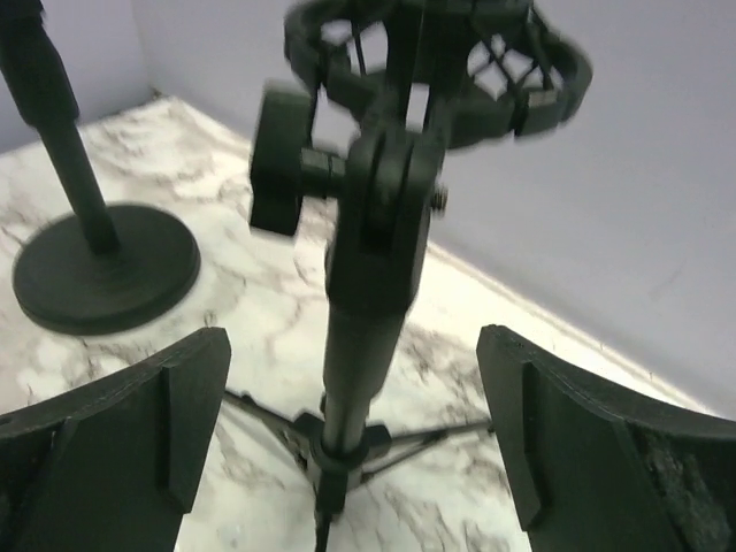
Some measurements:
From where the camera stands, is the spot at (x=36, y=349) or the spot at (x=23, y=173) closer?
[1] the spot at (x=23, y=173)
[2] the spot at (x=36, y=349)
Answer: [2]
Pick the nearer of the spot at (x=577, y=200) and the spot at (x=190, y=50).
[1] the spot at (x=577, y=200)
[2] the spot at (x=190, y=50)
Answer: [1]
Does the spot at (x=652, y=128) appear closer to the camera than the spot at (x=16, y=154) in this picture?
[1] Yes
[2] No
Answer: [1]
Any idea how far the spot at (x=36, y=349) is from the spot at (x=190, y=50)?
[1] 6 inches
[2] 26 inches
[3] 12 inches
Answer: [3]
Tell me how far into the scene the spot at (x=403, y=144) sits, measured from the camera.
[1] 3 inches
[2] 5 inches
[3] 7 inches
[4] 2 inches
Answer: [1]
